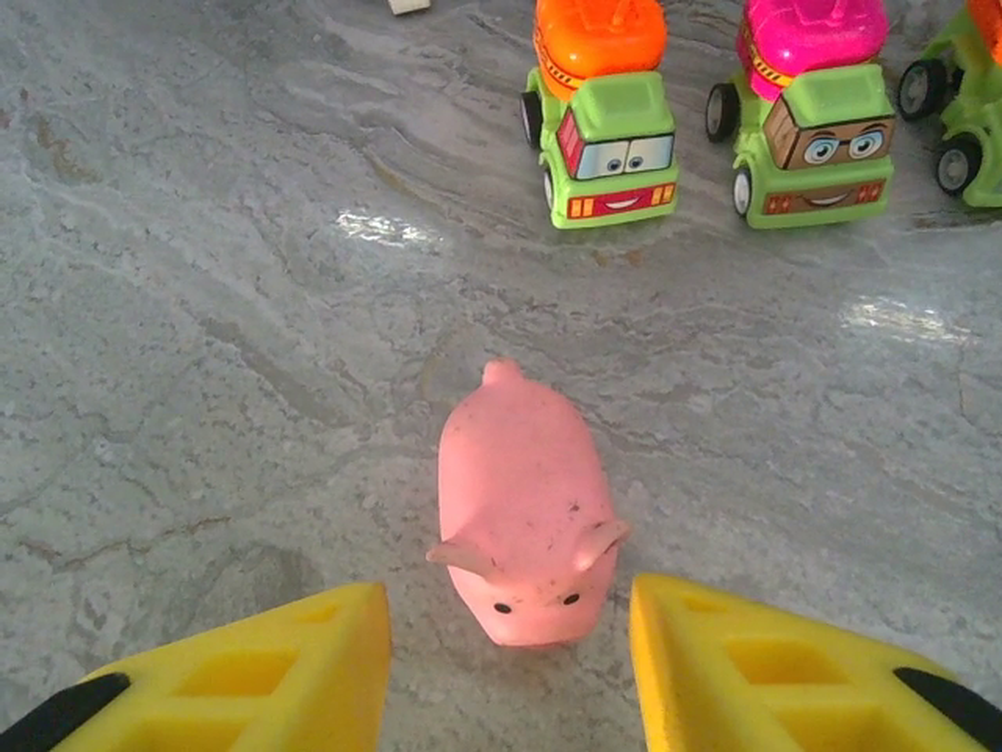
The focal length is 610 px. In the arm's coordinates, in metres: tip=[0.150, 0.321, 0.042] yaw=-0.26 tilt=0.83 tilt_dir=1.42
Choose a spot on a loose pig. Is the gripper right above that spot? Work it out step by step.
Loose pig: pixel (525, 517)
Going straight down, the gripper lands at: (512, 608)
Error right in the picture ≈ 0.003 m
Error up in the picture ≈ 0.013 m
Picture right, in the arm's axes = (cos(yaw), sin(yaw)) = (cos(-0.26), sin(-0.26)) = (0.966, -0.257)
Picture up, in the arm's axes = (-sin(yaw), cos(yaw)) = (0.257, 0.966)
Move = error right × picture right + error up × picture up = 0.003 × (0.966, -0.257) + 0.013 × (0.257, 0.966) = (0.006, 0.012) m
New position = tip + move = (0.150, 0.321) + (0.006, 0.012) = (0.156, 0.333) m
Distance to move = √(0.006² + 0.012²) = 0.013 m
Lined up (within 0.02 m)? 0.013 < 0.02, so yes
